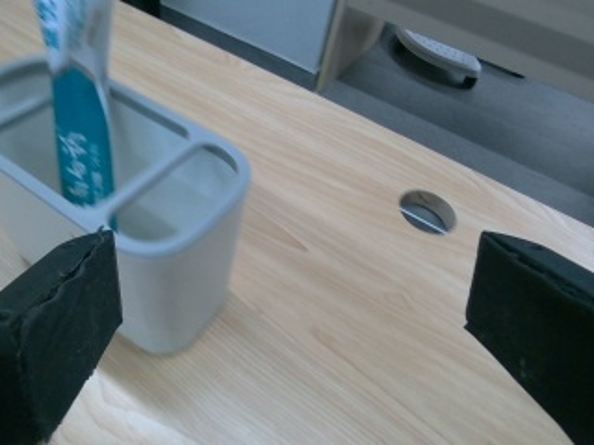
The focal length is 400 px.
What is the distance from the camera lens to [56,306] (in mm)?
63

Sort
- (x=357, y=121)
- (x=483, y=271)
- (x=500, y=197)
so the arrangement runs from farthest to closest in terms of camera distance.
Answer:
(x=357, y=121), (x=500, y=197), (x=483, y=271)

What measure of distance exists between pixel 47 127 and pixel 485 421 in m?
0.298

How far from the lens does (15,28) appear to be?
0.419m

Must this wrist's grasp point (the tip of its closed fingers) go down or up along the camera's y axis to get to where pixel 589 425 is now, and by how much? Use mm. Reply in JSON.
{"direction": "down", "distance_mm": 26}

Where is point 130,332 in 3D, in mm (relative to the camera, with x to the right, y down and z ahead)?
(-92, 61, 214)

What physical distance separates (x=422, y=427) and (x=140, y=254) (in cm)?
19.2

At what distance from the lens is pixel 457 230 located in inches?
13.69

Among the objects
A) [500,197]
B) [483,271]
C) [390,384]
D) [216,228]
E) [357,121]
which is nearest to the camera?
[483,271]

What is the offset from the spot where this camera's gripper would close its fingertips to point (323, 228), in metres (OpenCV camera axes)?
(0.022, -0.001, 0.207)

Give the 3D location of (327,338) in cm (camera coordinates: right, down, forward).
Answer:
(1.9, 7.4, 26.1)

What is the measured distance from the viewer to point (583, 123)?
5.648ft

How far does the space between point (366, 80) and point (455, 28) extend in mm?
474

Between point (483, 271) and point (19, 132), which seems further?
point (19, 132)

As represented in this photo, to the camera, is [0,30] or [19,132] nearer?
[19,132]

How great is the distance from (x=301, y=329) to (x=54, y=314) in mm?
211

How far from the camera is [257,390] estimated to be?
0.231m

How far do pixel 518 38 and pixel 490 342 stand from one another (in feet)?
4.264

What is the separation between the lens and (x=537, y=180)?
55.74 inches

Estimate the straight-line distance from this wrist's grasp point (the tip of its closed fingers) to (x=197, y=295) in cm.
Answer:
10.1

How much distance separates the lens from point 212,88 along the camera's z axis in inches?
16.30

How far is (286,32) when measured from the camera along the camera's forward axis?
1.422 m

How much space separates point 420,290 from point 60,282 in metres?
0.271

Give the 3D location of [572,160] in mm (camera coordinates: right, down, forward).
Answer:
(982, -223, 1536)

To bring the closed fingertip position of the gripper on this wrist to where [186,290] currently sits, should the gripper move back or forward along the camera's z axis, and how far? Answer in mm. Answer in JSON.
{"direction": "forward", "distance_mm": 67}

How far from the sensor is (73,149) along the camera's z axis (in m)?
0.184
